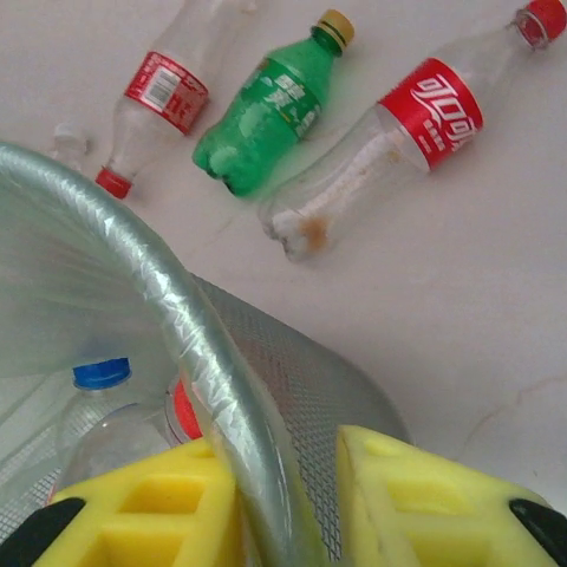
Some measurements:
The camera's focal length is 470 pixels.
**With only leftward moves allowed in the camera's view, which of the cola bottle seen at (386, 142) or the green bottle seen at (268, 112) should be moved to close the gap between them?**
the cola bottle

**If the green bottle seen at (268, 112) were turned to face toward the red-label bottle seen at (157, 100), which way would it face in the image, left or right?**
left

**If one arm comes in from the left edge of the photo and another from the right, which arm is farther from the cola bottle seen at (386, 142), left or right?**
left

